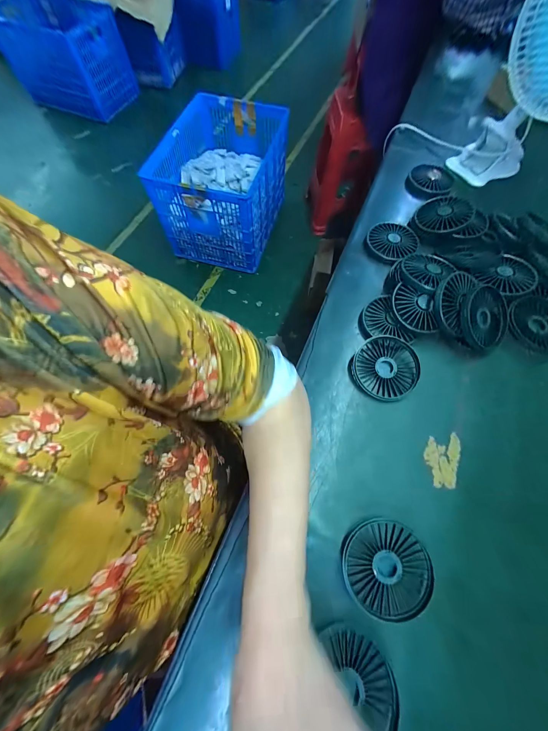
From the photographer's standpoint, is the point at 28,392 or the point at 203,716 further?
the point at 203,716

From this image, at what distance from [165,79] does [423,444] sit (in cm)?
219.6

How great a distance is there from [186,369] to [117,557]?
12.8 centimetres

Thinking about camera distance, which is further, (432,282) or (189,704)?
(432,282)

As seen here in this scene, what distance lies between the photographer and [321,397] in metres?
0.335

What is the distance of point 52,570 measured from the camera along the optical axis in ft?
0.436

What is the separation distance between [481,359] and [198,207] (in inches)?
43.97

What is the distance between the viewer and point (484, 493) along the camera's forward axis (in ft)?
0.928

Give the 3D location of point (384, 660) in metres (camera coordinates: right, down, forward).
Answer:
(0.102, 0.271, 0.223)

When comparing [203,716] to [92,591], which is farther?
[203,716]

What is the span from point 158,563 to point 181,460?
0.073 metres

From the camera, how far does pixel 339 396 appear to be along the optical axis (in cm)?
33.8

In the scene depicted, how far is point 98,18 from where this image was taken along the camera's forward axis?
1161mm

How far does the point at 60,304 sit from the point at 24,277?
0.016 metres

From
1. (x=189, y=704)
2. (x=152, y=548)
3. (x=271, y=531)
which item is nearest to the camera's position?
(x=152, y=548)

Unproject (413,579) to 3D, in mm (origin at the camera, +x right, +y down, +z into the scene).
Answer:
(139, 213, 242)

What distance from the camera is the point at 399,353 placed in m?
0.349

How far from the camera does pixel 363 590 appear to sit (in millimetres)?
246

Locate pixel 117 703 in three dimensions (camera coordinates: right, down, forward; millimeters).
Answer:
(-113, 245, 178)

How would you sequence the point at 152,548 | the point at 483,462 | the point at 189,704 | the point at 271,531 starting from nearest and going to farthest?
the point at 152,548, the point at 271,531, the point at 189,704, the point at 483,462

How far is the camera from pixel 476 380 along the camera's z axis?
0.342 m

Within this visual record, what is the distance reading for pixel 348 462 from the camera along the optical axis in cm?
30.5

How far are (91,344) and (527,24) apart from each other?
0.726 meters
